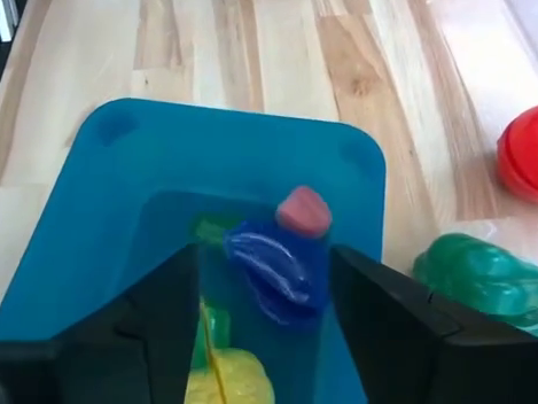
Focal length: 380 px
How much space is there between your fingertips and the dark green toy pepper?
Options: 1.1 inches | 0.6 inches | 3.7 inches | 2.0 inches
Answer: 3.7 inches
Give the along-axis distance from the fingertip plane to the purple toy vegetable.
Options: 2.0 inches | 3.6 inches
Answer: 2.0 inches
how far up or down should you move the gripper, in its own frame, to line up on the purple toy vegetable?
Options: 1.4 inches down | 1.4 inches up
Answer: 1.4 inches down
